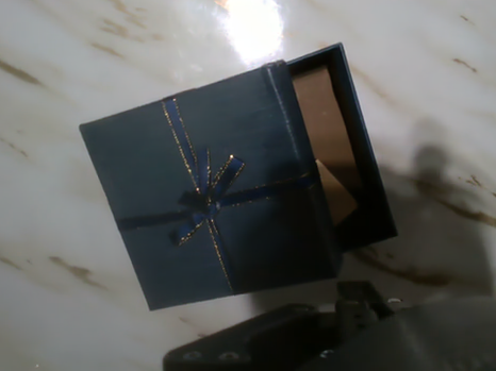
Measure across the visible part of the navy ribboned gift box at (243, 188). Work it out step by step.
True size ≈ 14.6 cm
Edges: (210, 85), (276, 286)
Apparent size = sqrt((276 - 210)^2 + (286 - 85)^2) = 212 px
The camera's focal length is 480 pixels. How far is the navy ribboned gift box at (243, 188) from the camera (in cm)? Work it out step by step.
Depth = focal length * true size / apparent size = 480 * 14.6 / 212 = 33.1 cm
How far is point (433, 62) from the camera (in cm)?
40.2
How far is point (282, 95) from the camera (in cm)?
30.5
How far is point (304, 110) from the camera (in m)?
0.404
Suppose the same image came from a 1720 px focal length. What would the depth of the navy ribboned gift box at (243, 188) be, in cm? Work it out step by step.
Depth = focal length * true size / apparent size = 1720 * 14.6 / 212 = 118.5 cm
